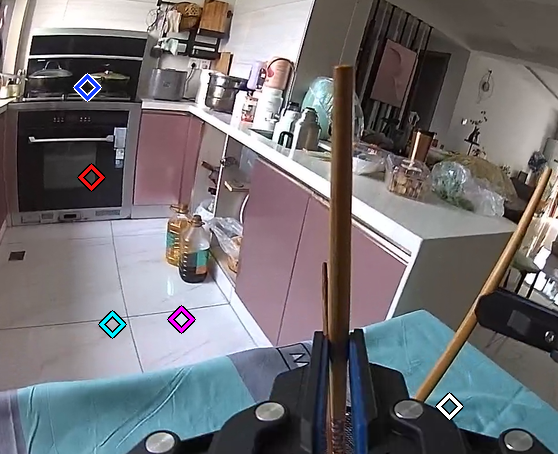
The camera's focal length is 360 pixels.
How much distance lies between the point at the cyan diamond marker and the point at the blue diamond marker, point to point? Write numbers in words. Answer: One hundred fifty-four centimetres.
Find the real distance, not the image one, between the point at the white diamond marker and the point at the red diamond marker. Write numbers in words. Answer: Two hundred twenty-nine centimetres.
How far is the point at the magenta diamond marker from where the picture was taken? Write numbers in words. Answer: One hundred fifty-five centimetres.
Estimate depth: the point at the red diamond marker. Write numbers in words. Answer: Two hundred eight centimetres.
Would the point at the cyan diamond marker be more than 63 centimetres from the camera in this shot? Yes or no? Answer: Yes.
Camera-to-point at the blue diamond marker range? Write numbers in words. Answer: One hundred ninety-nine centimetres.
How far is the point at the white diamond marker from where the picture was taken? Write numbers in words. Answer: Thirty-seven centimetres.
